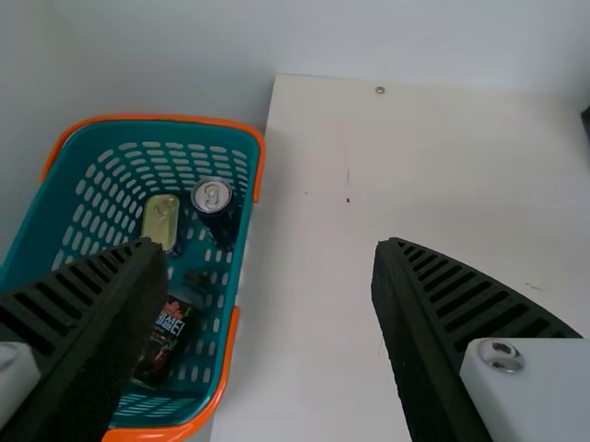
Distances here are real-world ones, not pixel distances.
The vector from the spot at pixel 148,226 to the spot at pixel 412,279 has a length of 21 in.
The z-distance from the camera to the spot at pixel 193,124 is 20 in.
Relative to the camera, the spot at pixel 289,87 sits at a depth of 23 in.
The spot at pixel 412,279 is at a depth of 4 in.
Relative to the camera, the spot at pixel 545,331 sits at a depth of 3 in.
